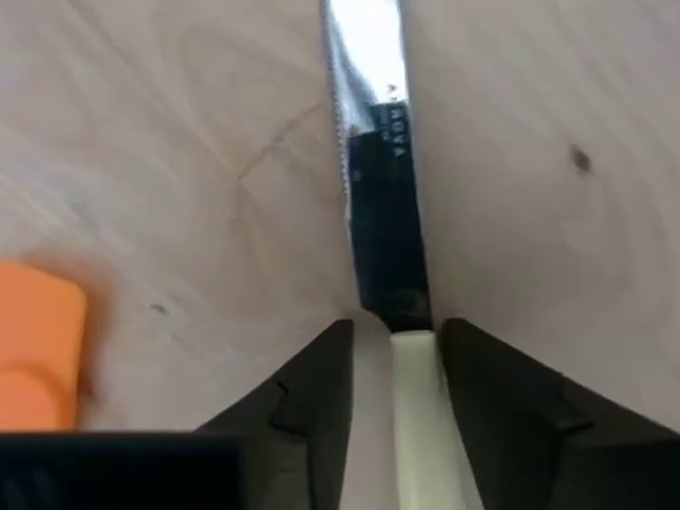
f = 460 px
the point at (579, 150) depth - 10 centimeters
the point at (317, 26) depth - 10 centimeters
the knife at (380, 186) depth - 10 centimeters
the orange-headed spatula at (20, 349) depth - 12 centimeters
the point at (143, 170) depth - 11 centimeters
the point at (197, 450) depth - 3 centimeters
